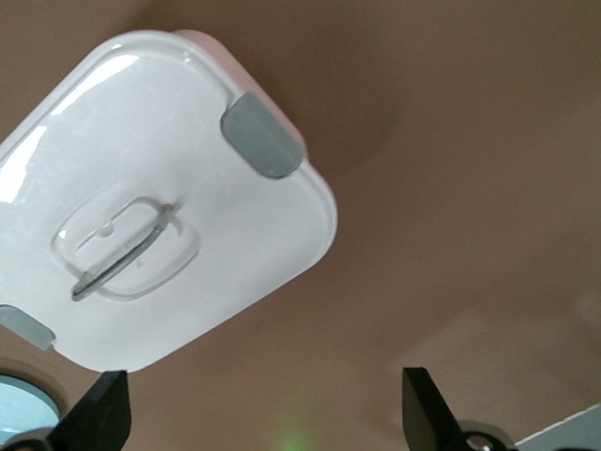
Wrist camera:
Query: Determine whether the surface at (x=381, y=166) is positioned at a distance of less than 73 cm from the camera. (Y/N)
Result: Y
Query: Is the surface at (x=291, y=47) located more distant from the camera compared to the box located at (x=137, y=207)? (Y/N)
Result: Y
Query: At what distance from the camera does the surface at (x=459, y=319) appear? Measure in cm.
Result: I'd estimate 65.5 cm.
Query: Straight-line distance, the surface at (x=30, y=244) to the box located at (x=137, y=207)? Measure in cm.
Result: Looks like 10.6 cm.
